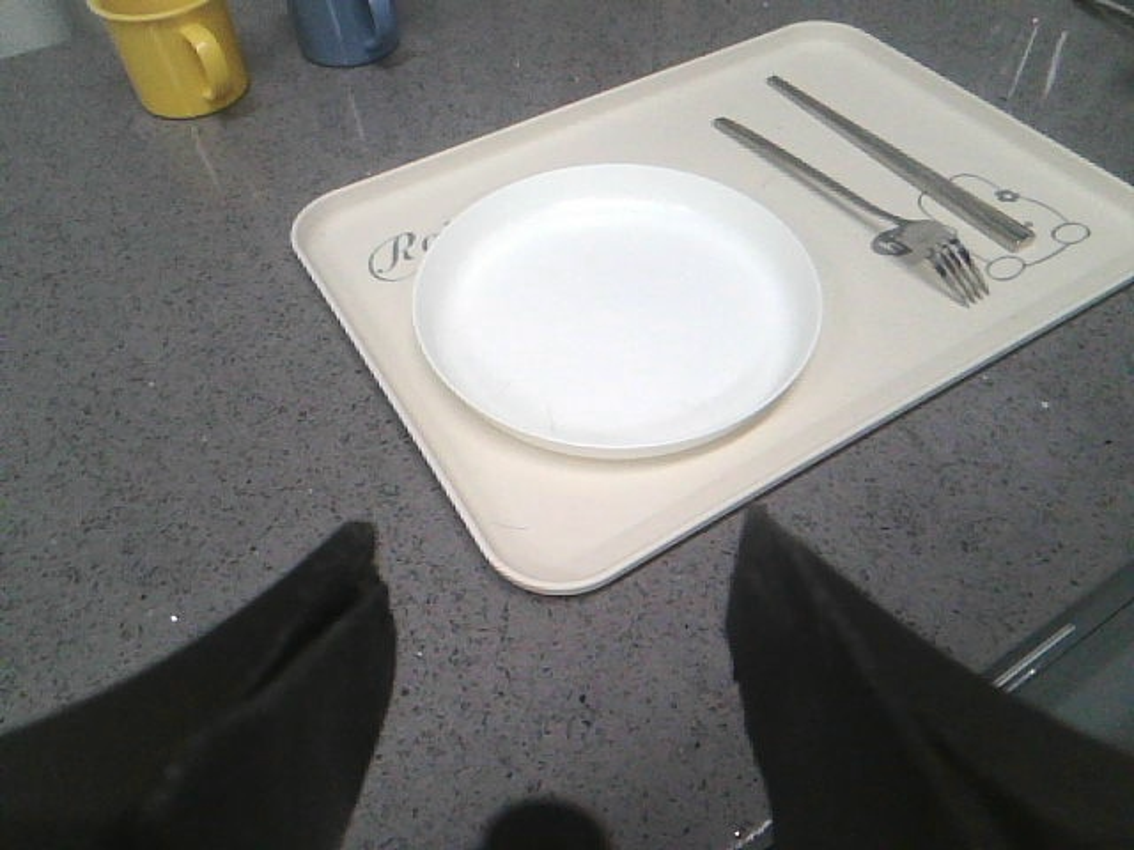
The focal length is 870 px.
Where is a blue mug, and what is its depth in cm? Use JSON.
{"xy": [341, 34], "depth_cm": 54.0}
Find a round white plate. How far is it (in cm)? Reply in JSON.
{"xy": [621, 310], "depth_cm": 40.4}
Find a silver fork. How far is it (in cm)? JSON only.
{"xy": [927, 239], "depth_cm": 42.6}
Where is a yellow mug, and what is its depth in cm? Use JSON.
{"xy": [179, 48], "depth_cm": 48.9}
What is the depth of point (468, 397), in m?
0.365
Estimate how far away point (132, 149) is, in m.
0.508
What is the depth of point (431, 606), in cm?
31.4
